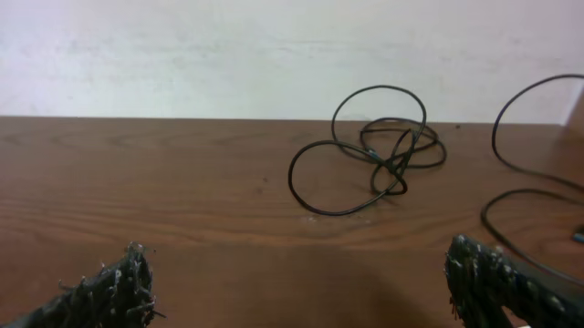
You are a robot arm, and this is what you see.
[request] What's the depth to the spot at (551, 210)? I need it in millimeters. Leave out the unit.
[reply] 371
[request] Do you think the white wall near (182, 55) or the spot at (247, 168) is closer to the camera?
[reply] spot at (247, 168)
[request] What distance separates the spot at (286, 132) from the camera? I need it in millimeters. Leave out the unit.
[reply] 559
